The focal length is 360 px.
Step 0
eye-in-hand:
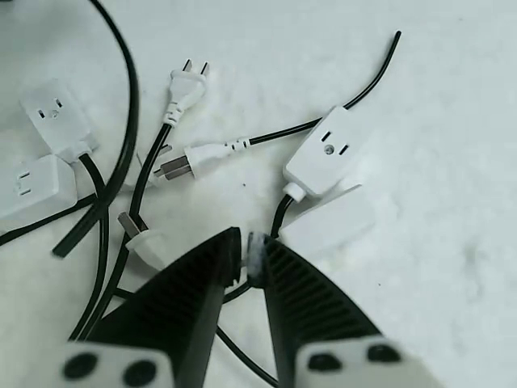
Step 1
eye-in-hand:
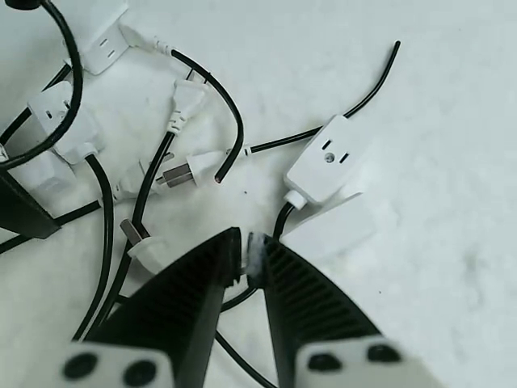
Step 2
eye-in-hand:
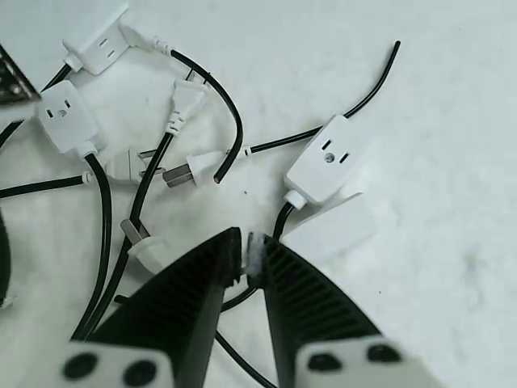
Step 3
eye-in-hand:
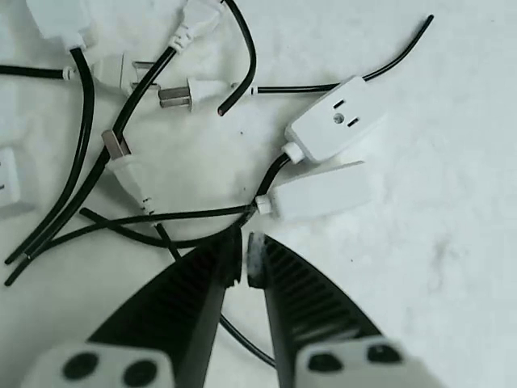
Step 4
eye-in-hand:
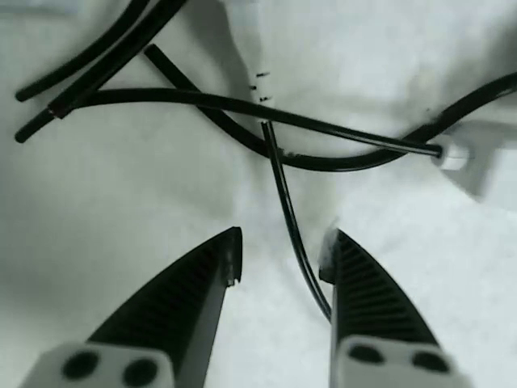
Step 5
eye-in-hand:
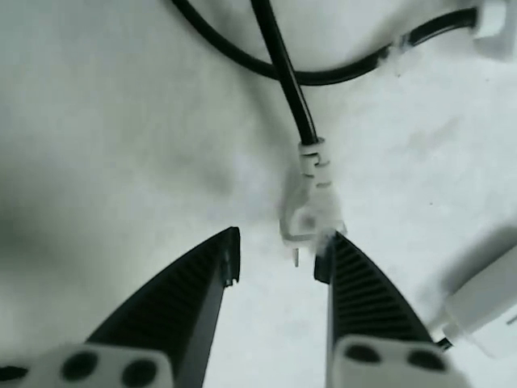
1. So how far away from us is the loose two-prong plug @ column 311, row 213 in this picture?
12.9 centimetres
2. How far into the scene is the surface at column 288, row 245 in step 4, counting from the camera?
13.2 centimetres
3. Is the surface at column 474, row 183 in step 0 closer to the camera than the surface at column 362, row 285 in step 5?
no
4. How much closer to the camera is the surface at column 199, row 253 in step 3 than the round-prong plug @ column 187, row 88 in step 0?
11.2 centimetres
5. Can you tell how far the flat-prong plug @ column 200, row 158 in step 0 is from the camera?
21.0 centimetres
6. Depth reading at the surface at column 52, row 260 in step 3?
18.5 centimetres
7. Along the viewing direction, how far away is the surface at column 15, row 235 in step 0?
22.2 centimetres
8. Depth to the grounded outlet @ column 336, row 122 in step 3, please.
19.6 centimetres
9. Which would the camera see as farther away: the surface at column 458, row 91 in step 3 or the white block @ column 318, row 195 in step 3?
the surface at column 458, row 91 in step 3
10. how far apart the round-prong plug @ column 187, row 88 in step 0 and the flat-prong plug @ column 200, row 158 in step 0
5.3 centimetres
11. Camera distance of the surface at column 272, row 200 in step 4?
12.6 centimetres
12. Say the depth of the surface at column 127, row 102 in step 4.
10.9 centimetres
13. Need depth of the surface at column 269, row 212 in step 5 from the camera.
14.0 centimetres
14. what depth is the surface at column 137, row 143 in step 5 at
12.7 centimetres
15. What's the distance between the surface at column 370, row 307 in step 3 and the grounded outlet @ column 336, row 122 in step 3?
10.0 centimetres
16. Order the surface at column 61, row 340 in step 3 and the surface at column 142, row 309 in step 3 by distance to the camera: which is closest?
the surface at column 142, row 309 in step 3
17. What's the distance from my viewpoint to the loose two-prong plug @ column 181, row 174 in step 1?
21.4 centimetres
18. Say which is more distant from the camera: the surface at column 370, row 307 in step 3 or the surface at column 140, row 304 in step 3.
the surface at column 370, row 307 in step 3
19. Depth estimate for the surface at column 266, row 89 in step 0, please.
24.0 centimetres
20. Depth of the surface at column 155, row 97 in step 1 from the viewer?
25.2 centimetres
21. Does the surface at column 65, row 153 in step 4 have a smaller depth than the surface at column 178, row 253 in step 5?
yes
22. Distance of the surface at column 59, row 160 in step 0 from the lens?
22.0 centimetres
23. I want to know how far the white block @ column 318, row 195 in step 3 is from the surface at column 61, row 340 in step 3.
14.6 centimetres
